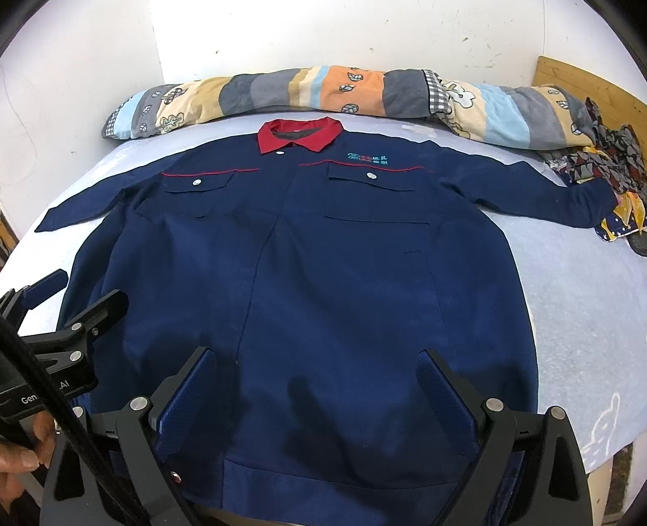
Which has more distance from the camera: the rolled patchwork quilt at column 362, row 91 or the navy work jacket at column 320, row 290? the rolled patchwork quilt
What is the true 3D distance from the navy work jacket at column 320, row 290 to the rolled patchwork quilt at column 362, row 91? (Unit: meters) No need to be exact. around 0.58m
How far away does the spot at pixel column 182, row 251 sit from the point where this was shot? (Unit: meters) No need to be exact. around 0.26m
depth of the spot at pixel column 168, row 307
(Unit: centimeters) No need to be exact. around 22cm
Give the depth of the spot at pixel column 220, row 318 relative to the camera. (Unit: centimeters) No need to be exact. around 22cm
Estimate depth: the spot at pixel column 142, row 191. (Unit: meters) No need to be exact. around 0.34m
